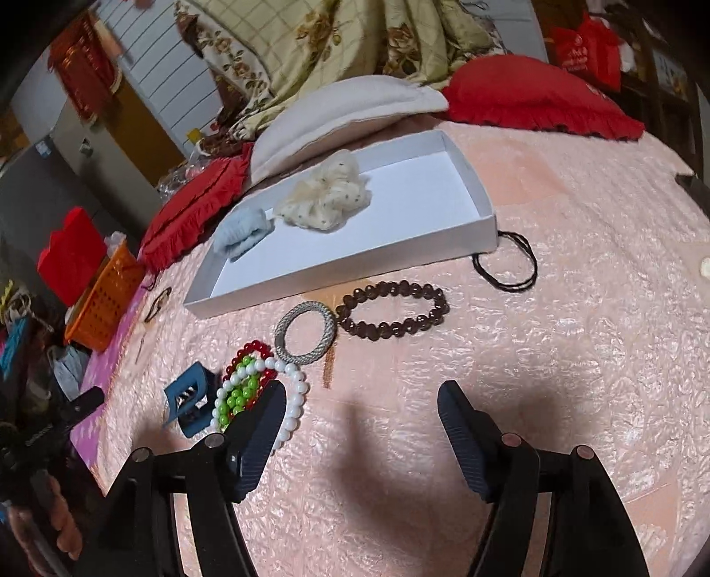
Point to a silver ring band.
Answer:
(304,333)

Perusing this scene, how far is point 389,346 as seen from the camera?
0.611ft

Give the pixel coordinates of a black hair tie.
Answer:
[506,262]

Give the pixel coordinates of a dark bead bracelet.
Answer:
(393, 311)

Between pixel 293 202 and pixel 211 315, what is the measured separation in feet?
0.554

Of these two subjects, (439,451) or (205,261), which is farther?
(205,261)

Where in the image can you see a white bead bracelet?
(295, 391)

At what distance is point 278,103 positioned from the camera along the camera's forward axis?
2.422 feet

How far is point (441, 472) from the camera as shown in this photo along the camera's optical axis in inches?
5.02

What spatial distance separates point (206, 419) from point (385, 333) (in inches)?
6.99

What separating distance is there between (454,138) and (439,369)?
1.092 ft

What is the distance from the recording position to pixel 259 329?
0.249 meters

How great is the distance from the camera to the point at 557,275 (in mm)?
158

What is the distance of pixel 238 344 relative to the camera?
25.1 centimetres

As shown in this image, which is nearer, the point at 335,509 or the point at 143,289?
the point at 335,509

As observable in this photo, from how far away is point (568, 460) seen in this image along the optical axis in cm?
6.0

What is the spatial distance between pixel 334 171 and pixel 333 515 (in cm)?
32.7

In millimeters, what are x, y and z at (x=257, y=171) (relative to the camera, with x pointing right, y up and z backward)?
(-191, 276, -446)

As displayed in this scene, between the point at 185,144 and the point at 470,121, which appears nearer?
the point at 470,121

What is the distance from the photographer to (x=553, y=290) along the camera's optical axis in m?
0.155

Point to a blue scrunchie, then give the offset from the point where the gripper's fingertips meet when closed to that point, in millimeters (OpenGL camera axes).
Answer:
(242, 233), offset (-153, 145, -199)

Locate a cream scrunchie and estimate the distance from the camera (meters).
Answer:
[326, 195], 0.276 meters

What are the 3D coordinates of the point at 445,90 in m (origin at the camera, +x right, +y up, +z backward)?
(0.181, 0.462, -0.397)
